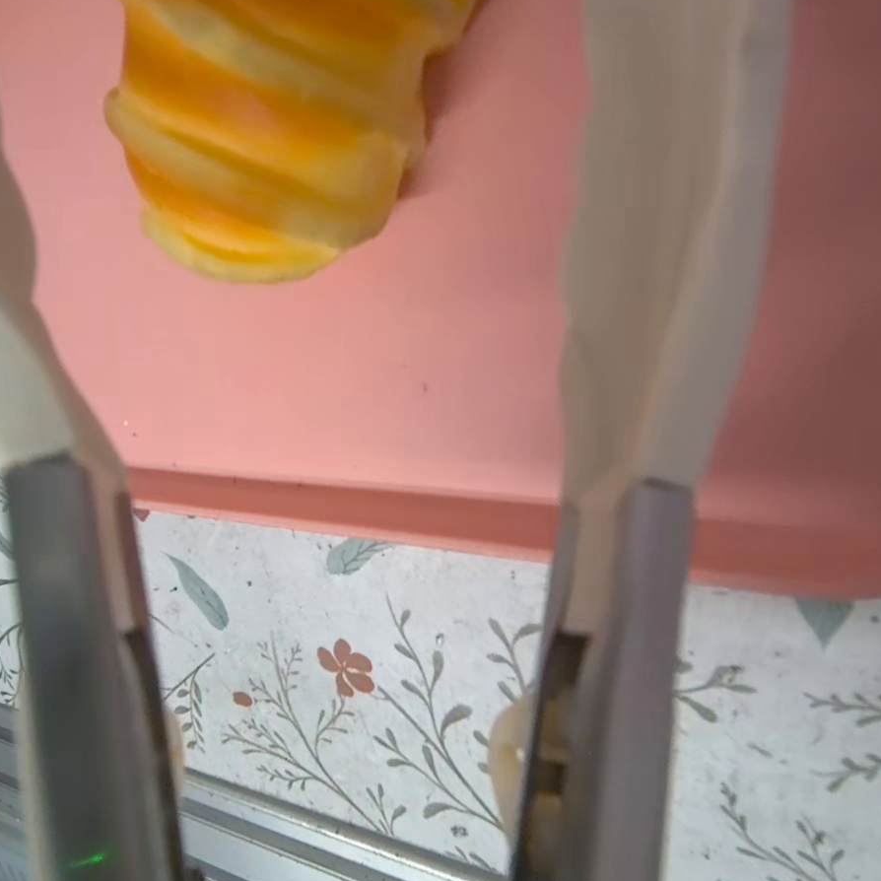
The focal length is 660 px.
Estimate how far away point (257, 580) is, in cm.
20.6
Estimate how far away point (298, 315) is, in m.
0.164
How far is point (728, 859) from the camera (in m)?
0.158
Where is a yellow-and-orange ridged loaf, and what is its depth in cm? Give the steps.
Position in the image: (275, 139)
Opposite edges: (104, 119), (426, 119)
Span in pixels = 426 - 104 = 322 px
Physical span ~ 6.2 cm
Distance from the camera = focal length * physical span / span in pixels = 660 * 6.2 / 322 = 12.7 cm
